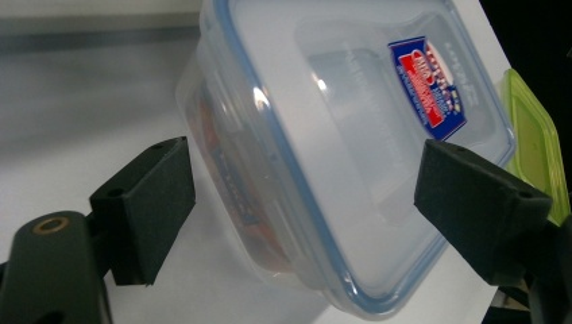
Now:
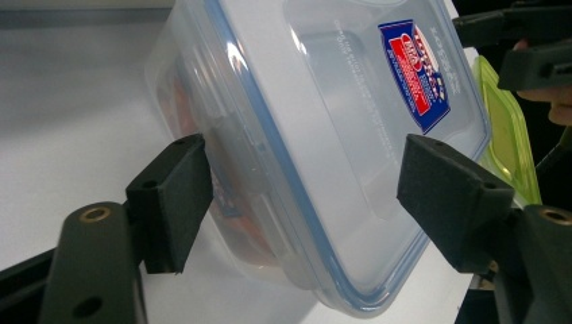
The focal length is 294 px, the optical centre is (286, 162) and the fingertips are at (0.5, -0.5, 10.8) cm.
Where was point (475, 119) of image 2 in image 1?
[497, 131]
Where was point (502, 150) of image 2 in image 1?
[529, 165]
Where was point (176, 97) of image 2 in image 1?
[202, 115]
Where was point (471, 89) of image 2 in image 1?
[492, 101]
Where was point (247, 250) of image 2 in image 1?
[265, 256]
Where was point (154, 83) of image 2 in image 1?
[183, 103]
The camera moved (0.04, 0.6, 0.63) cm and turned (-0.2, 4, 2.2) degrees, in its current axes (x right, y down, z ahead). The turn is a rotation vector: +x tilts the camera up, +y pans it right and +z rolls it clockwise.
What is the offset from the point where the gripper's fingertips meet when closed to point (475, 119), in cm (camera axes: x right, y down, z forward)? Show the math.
In image 1: (497, 131)
Lens distortion: small
Corrected for the turn = (497, 131) rotated by (0.2, -4, -2.2) degrees = (466, 124)
Parallax in x = 466 - 475 = -9 px, too small to triangulate
Depth by eye: about 18.7 cm
Right of the camera: about 12.2 cm
Down from the camera: about -2.8 cm
From the fingertips = (right, down, depth) - fingertips = (12.2, -2.8, 18.7) - (0.5, -0.5, 10.8) = (11.7, -2.3, 7.9) cm
Between the fingers? no
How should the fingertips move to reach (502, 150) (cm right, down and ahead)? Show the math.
In image 1: (529, 165)
Lens distortion: small
Corrected for the turn = (529, 165) rotated by (0.2, -4, -2.2) degrees = (496, 155)
Parallax in x = 496 - 502 = -6 px, too small to triangulate
Depth by eye: about 27.5 cm
Right of the camera: about 20.5 cm
Down from the camera: about -1.1 cm
From the fingertips = (right, down, depth) - fingertips = (20.5, -1.1, 27.5) - (0.5, -0.5, 10.8) = (20.0, -0.6, 16.7) cm
Between the fingers? no
